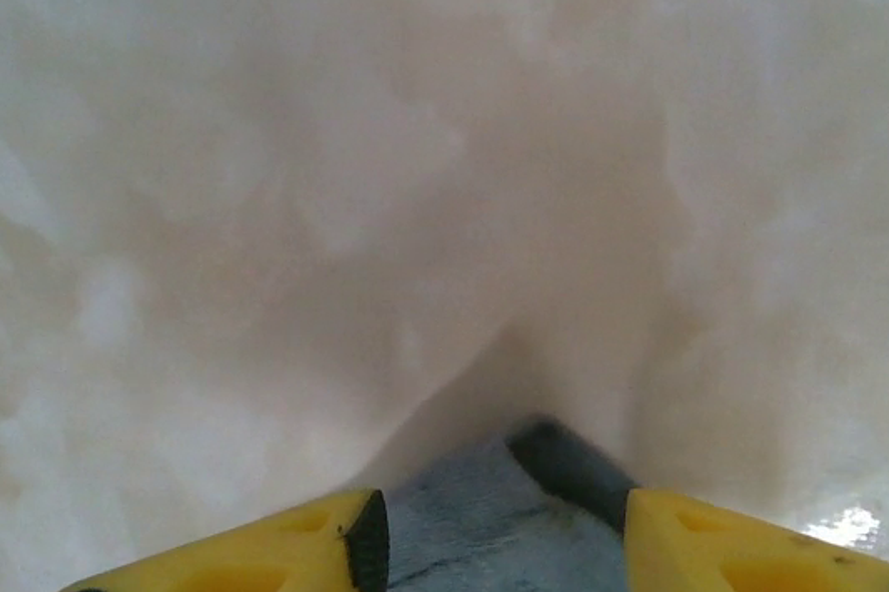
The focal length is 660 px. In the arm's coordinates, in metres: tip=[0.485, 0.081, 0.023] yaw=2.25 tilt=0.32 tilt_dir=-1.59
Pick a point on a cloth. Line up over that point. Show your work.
Cloth: at (506, 576)
Where the gripper would land: (520, 482)
Error right in the image: about -0.002 m
Error up in the image: about -0.017 m
Image right, in the arm's axes = (cos(yaw), sin(yaw)) = (cos(2.25), sin(2.25)) = (-0.628, 0.778)
Image up, in the arm's axes = (-sin(yaw), cos(yaw)) = (-0.778, -0.628)
Move = error right * image right + error up * image up = -0.002 * (-0.628, 0.778) + (-0.017) * (-0.778, -0.628) = (0.014, 0.009) m
Target = tip + move = (0.485, 0.081) + (0.014, 0.009) = (0.499, 0.090) m
Length of the move = sqrt(0.014^2 + 0.009^2) = 0.017 m
Lined up before the move (within 0.02 m)? 0.017 < 0.02, so yes
